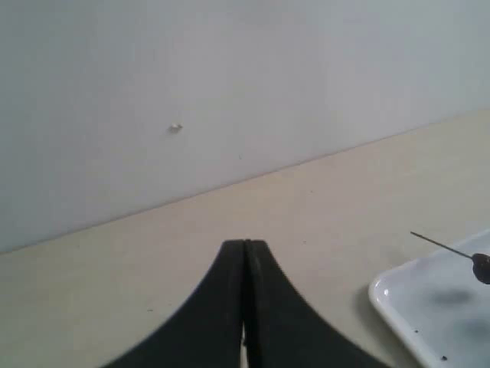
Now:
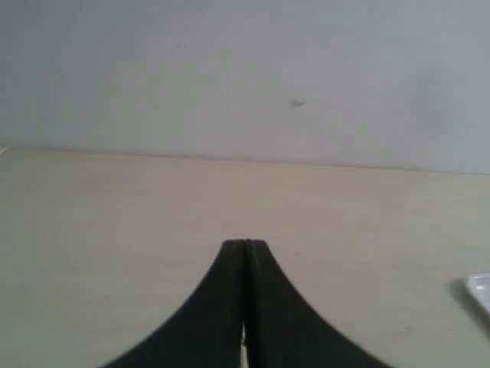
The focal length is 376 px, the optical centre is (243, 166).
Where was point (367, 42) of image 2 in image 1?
[216, 44]
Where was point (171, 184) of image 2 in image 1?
[56, 270]
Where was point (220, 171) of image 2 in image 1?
[117, 232]
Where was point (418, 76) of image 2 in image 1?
[289, 59]
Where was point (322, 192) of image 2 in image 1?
[228, 218]
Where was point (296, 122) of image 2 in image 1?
[182, 150]
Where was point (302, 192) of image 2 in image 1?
[205, 228]
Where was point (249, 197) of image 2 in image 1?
[143, 256]
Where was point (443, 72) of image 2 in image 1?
[314, 45]
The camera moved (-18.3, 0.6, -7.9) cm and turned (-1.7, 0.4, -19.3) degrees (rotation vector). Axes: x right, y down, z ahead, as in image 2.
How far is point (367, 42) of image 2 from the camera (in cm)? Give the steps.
In image 1: (216, 44)
Lens distortion: small
Corrected for the turn = (216, 44) rotated by (1.7, -0.4, 19.3) degrees = (257, 29)
Parallax in x = 257 - 367 = -110 px
Pixels from centre = 257 - 243 = 14 px
Depth = (focal length * move right - pixels from centre * move ahead) / parallax = (376 * (-18.3) - 14 * (-7.9)) / (-110) = (-6880.8 - (-110.6)) / (-110) = -6770.2 / (-110) = 61.5 cm
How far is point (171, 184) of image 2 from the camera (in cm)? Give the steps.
In image 1: (56, 270)
Lens distortion: small
Corrected for the turn = (56, 270) rotated by (1.7, -0.4, 19.3) degrees = (32, 191)
Parallax in x = 32 - 171 = -139 px
Pixels from centre = 32 - 243 = -211 px
Depth = (focal length * move right - pixels from centre * move ahead) / parallax = (376 * (-18.3) - (-211) * (-7.9)) / (-139) = (-6880.8 - 1666.9) / (-139) = -8547.7 / (-139) = 61.5 cm
